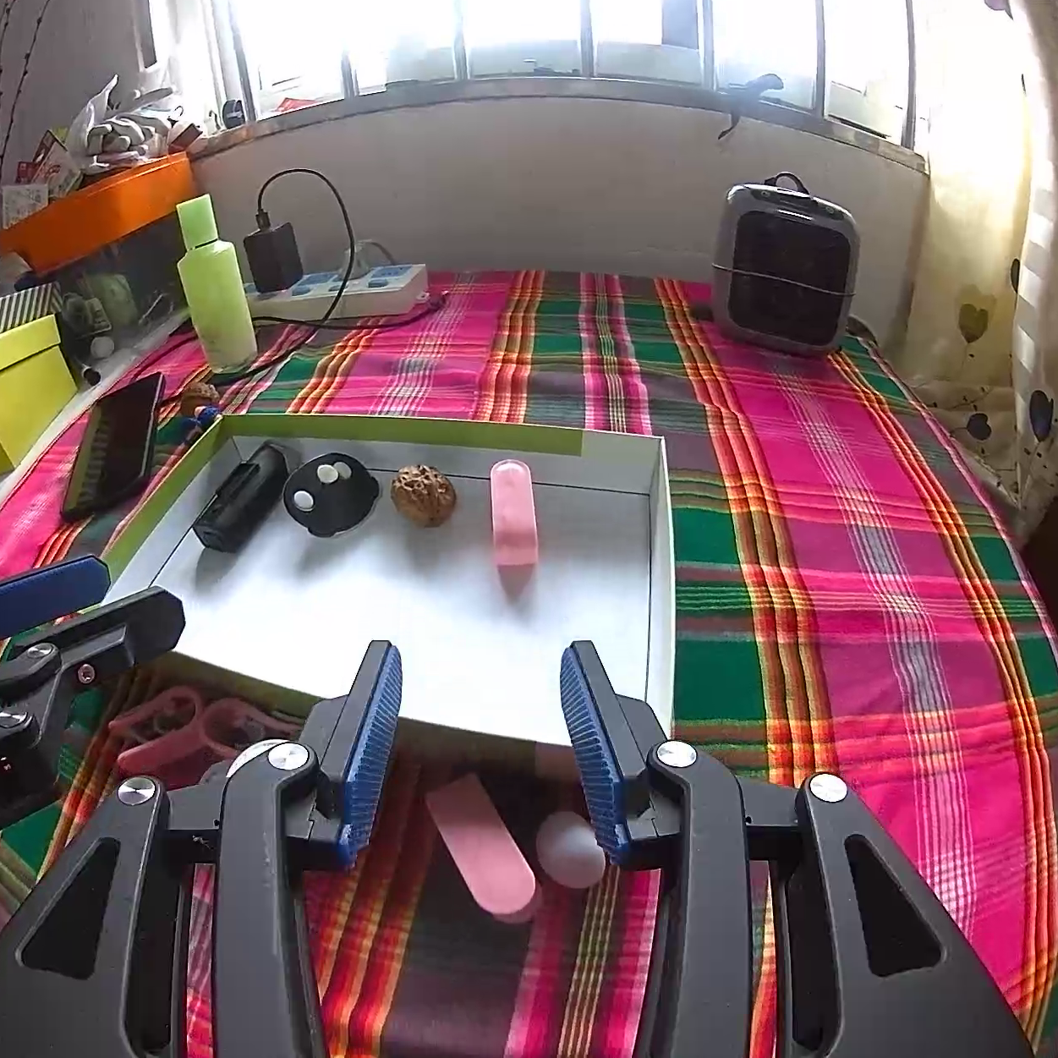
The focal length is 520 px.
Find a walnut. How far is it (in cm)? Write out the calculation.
Pixel: (423, 494)
Endpoints: (395, 474), (450, 516)
Apparent span = √((450 - 395)² + (516 - 474)²) = 69 px
Real span ≈ 3.1 cm
Distance = focal length × real span / apparent span = 520 × 3.1 / 69 = 23.4 cm
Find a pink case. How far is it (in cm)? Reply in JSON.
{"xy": [514, 513], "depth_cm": 21.3}
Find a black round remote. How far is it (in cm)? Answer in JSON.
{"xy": [330, 494], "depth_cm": 23.9}
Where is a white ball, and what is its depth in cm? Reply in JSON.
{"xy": [569, 847], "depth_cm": 12.2}
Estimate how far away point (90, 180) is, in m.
0.351
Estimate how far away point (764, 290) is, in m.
0.325
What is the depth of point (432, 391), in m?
0.333
